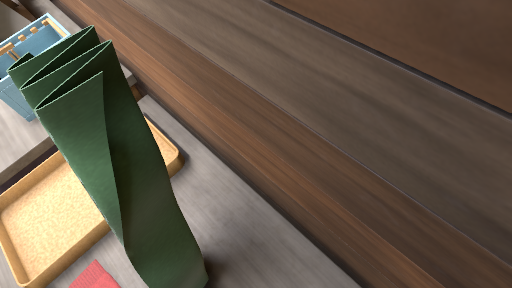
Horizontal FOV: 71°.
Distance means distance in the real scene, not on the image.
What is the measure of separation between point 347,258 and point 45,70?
1.768 feet

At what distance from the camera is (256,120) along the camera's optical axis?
48.3 centimetres

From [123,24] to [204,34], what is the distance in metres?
0.365

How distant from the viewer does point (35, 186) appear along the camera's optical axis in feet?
3.119

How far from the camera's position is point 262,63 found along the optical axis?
348 mm

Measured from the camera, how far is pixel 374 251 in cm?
48.9

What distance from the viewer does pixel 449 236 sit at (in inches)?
11.94

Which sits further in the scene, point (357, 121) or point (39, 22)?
point (39, 22)

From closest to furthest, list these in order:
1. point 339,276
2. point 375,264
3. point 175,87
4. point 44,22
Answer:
point 375,264 → point 339,276 → point 175,87 → point 44,22

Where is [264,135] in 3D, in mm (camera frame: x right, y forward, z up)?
(12, 502, 12)

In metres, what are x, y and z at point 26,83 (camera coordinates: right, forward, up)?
(-0.235, 0.367, 0.062)

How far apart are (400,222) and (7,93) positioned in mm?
969

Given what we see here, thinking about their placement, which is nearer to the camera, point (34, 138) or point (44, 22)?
point (34, 138)

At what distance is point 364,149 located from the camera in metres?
0.312

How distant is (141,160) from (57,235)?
1.834 feet

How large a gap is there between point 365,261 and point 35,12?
139.9cm

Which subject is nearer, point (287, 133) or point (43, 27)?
point (287, 133)

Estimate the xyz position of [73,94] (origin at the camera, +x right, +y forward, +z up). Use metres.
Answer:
(-0.177, 0.348, 0.048)

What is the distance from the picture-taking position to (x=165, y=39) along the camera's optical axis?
21.52 inches

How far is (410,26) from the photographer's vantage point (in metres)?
0.186

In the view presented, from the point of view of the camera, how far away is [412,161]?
26.9cm

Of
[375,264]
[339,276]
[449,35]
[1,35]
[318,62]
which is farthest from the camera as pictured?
[1,35]

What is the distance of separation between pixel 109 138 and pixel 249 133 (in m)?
0.211
